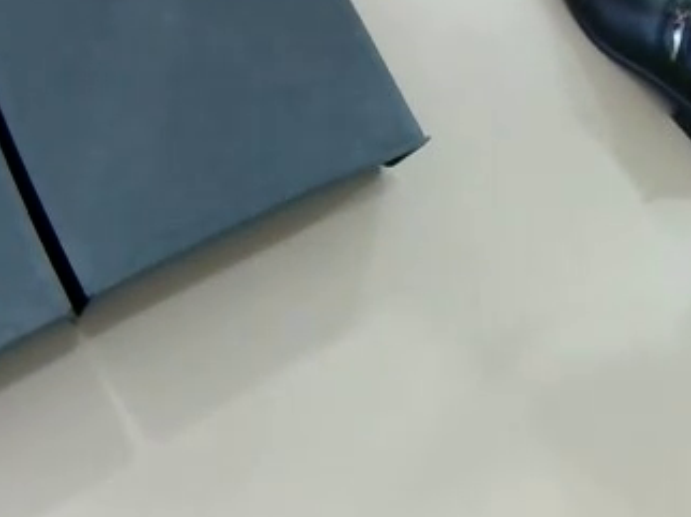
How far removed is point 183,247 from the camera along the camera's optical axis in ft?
1.273

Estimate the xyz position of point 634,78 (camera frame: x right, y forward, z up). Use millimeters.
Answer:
(241, 622, 159)

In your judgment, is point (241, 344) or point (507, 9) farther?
point (507, 9)

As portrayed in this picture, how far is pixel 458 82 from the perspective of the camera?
1.855 ft

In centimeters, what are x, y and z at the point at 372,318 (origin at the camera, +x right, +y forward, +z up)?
(1.6, 46.3, -3.6)

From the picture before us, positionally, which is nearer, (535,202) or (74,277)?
(74,277)

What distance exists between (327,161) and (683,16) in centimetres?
33.8

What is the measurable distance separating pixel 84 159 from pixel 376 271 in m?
0.189

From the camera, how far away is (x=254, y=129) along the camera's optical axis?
1.373 feet

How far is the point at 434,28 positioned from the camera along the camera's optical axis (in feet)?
1.922

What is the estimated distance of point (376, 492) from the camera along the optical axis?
1.362 ft

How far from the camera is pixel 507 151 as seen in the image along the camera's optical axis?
0.547 m

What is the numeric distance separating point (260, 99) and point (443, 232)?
15.2cm

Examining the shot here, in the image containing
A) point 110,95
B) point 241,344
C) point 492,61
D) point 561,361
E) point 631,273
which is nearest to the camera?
point 110,95

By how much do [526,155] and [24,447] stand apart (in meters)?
0.386

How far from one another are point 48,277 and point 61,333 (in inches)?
2.56

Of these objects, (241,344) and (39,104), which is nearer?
(39,104)

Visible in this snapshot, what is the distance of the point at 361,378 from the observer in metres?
0.444

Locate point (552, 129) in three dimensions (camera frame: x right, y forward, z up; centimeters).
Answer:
(15.4, 56.9, 9.9)

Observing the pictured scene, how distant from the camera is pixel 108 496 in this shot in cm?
38.1

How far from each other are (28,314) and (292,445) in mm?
159

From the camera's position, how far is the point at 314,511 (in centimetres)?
40.3

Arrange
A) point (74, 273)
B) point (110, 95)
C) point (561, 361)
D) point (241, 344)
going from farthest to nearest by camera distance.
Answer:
point (561, 361) > point (241, 344) > point (110, 95) > point (74, 273)
